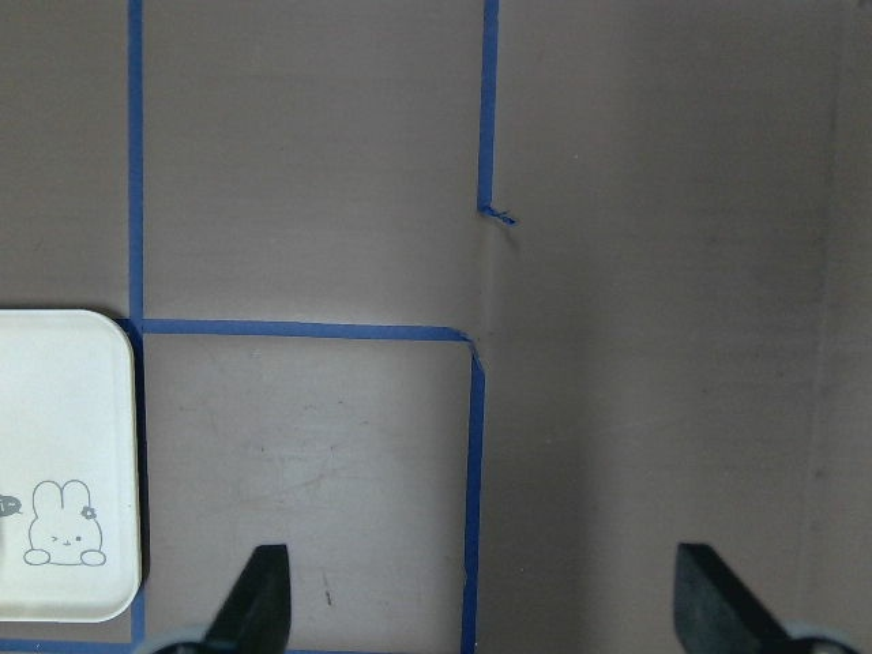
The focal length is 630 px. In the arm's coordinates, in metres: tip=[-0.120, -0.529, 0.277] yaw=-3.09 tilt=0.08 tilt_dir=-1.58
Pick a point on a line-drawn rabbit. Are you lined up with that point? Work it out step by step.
Line-drawn rabbit: at (64, 527)
Going straight down, the gripper lands at: (459, 398)
Error right in the image ~ -0.284 m
Error up in the image ~ -0.087 m
Image right, in the arm's axes = (cos(yaw), sin(yaw)) = (cos(-3.09), sin(-3.09)) = (-0.999, -0.052)
Image up, in the arm's axes = (-sin(yaw), cos(yaw)) = (0.052, -0.999)
Move = error right * image right + error up * image up = -0.284 * (-0.999, -0.052) + (-0.087) * (0.052, -0.999) = (0.279, 0.102) m
Goal = tip + move = (-0.120, -0.529) + (0.279, 0.102) = (0.159, -0.427) m
Distance to move = sqrt(0.279**2 + 0.102**2) = 0.297 m
Lined up (within 0.02 m)? 0.297 >= 0.02, so no
